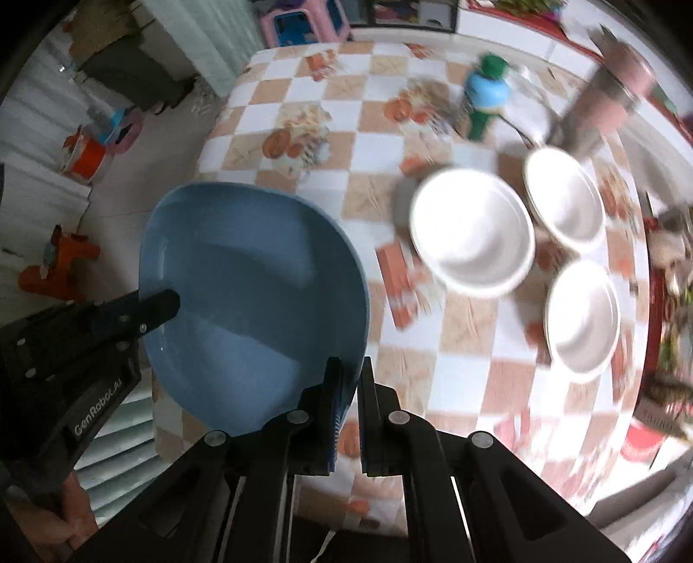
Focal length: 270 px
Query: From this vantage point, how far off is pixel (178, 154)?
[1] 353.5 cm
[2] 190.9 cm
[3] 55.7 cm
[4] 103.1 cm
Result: [4]
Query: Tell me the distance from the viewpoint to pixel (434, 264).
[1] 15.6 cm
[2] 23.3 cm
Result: [2]
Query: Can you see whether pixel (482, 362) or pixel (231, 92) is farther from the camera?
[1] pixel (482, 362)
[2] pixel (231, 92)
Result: [2]
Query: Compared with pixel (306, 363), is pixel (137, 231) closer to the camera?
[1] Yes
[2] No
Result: [2]
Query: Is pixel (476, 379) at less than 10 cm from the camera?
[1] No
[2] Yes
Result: [1]
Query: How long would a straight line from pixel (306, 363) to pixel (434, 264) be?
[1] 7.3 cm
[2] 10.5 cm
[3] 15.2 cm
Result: [3]
